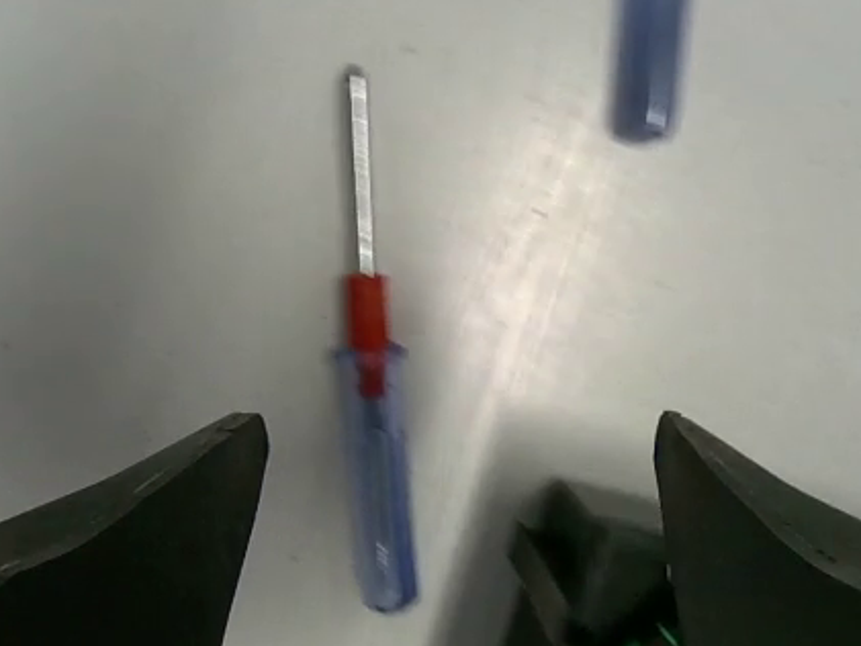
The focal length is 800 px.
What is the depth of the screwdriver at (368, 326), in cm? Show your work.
Real size ≈ 18.8 cm
Opposite edges: (354, 68), (384, 611)
Size in pixels = √((384 - 354)² + (611 - 68)²) = 544 px
Distance = focal length · real size / size in pixels = 800 · 18.8 / 544 = 27.6 cm
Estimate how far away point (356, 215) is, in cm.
27.7
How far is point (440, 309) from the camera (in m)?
0.287
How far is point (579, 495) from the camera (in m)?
0.305
